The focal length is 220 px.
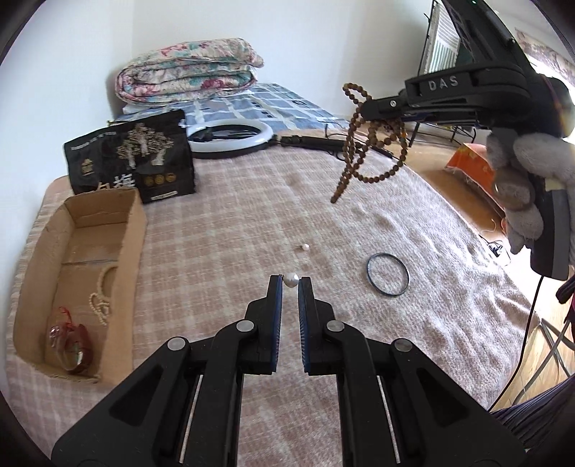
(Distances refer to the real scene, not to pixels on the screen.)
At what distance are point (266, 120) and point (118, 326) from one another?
749 millimetres

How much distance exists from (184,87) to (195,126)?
526mm

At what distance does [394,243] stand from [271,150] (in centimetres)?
34.3

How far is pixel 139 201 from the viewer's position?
0.260m

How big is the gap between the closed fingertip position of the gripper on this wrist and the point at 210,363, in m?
0.078

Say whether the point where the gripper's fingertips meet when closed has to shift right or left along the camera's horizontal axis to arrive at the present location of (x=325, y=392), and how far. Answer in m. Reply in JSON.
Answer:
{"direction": "right", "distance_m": 0.037}

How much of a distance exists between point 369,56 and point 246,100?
55.30 inches

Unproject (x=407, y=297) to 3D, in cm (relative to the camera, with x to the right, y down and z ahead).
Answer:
(16.2, 9.6, 26.0)

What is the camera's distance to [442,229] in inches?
14.62

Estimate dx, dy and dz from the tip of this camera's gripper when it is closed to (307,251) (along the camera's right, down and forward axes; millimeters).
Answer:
(27, -2, 169)

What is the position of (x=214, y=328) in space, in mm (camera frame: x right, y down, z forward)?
(-78, 108, 208)

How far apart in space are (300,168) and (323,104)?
1.567 m

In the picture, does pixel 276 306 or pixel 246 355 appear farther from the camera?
pixel 276 306

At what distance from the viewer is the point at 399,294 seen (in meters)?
0.259

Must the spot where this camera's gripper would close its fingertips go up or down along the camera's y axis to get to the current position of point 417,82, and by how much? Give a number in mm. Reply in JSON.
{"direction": "up", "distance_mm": 124}

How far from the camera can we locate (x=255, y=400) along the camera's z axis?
16.1 cm

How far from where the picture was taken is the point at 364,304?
24.8 centimetres

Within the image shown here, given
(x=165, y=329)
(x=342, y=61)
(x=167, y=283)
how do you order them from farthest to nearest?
(x=342, y=61), (x=167, y=283), (x=165, y=329)

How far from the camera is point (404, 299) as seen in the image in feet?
0.845

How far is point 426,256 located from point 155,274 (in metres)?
0.403

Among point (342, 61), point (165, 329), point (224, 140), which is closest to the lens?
point (165, 329)

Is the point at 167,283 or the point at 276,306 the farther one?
the point at 167,283

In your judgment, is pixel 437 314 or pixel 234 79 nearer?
pixel 437 314

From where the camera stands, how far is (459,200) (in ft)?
3.800

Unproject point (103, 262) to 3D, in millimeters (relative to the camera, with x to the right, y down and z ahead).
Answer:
(-258, 50, 228)

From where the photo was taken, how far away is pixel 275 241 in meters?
0.306

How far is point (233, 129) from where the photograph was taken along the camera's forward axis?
0.611m
